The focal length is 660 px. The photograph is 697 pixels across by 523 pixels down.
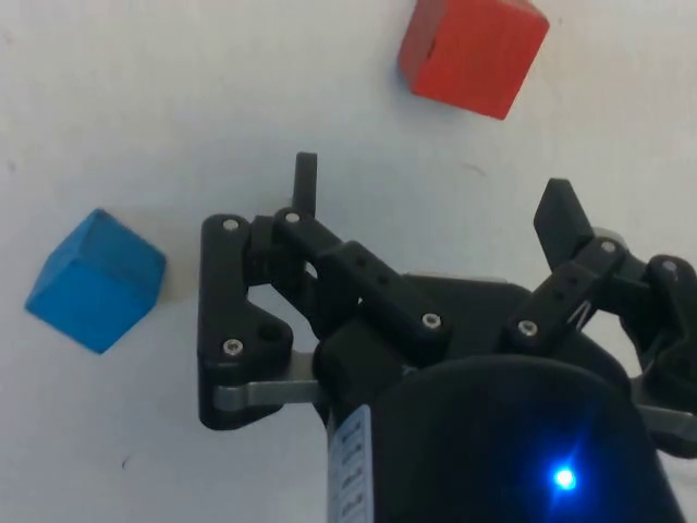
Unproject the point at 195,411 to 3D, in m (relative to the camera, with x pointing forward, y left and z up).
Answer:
(0.482, 0.113, -0.100)

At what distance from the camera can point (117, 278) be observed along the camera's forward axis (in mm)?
355

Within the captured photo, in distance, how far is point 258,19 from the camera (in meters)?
0.33

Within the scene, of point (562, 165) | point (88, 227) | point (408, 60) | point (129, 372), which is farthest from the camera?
point (129, 372)

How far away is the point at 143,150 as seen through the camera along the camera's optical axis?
36.5 cm

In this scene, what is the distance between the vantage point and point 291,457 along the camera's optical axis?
520 mm

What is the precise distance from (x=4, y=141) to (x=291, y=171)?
15.3 centimetres

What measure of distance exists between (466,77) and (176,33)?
0.476 ft

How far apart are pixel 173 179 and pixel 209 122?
0.134ft

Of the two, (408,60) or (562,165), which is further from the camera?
(562,165)

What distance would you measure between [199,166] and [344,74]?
3.77 inches

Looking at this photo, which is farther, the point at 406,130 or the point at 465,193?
the point at 465,193

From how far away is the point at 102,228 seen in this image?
37.4 cm

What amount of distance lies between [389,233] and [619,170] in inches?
5.59

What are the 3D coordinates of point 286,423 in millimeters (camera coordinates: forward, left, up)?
(498, 48, -113)

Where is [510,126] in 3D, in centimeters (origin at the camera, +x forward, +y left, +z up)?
(37.7, -9.0, 8.3)

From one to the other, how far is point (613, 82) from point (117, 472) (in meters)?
0.44

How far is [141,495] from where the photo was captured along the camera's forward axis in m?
0.53

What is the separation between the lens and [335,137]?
14.59 inches

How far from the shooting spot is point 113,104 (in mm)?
350

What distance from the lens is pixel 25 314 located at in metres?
0.42

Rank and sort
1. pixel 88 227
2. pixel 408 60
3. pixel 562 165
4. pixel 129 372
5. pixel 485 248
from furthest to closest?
pixel 129 372
pixel 485 248
pixel 562 165
pixel 88 227
pixel 408 60

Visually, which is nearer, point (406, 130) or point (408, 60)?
point (408, 60)
